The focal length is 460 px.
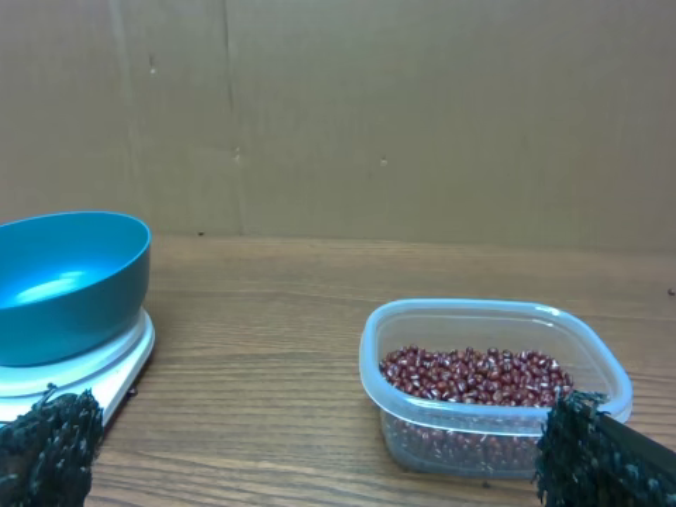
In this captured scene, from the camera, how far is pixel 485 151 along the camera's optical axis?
56.7cm

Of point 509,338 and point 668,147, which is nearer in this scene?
point 509,338

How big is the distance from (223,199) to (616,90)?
1.631 feet

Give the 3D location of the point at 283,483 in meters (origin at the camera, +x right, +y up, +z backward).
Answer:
(-0.035, -0.146, -0.289)

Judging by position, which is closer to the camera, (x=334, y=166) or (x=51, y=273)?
(x=51, y=273)

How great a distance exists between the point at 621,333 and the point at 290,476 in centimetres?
34.1

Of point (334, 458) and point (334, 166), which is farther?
point (334, 166)

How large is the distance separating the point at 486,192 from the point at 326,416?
375mm

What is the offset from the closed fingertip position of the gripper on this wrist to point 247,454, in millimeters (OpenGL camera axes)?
(-59, -102, -213)

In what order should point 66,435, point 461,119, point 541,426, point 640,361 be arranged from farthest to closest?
point 461,119 → point 640,361 → point 541,426 → point 66,435

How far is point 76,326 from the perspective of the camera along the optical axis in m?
0.314

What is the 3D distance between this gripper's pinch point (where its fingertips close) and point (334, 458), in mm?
236

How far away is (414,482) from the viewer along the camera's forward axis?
0.292m

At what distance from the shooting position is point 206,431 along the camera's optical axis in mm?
325

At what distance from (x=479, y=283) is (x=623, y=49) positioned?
0.301m

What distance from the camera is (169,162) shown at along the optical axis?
606 millimetres

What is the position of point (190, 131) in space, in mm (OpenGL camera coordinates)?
(-191, 158, -585)

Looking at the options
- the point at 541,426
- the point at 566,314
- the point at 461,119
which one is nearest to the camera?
the point at 541,426

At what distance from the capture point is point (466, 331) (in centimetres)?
34.9

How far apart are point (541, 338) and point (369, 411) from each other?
0.139 metres

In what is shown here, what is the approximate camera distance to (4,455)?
2.62 inches

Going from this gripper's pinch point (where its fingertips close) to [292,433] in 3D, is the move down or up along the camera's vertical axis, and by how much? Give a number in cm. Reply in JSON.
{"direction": "down", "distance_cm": 9.4}

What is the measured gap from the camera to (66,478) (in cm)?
8.3

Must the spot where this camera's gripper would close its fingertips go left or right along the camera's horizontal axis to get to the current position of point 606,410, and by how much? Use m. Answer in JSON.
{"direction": "right", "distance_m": 0.150}

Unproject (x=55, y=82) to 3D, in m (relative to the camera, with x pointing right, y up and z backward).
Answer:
(-0.363, 0.220, -0.571)

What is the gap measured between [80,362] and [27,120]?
434mm

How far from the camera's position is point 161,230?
650 mm
